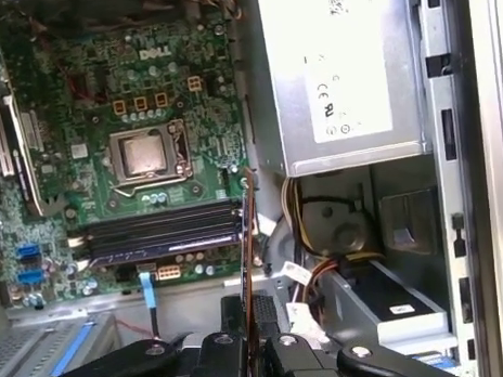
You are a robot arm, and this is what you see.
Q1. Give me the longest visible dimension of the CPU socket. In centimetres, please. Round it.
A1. 7 cm

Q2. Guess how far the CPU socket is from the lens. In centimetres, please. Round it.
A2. 37 cm

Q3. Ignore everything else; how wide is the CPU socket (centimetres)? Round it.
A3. 5 cm

